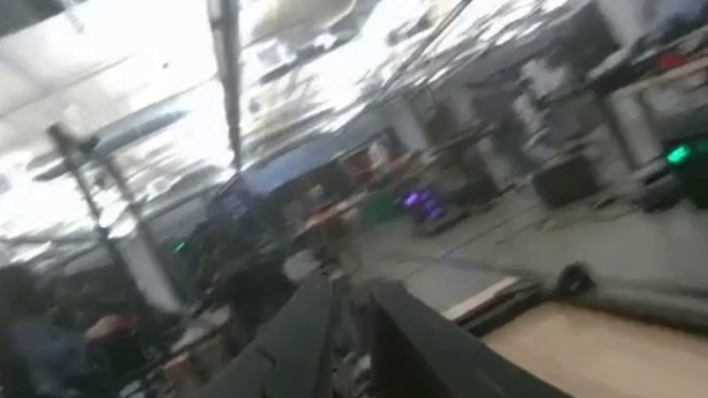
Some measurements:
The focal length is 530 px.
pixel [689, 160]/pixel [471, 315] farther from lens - Pixel [689, 160]
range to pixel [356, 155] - 4.72 metres
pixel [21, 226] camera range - 3.46 metres
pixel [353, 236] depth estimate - 4.71 metres
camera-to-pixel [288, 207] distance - 4.47 metres
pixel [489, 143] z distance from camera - 4.89 metres
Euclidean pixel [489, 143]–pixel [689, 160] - 1.64 metres
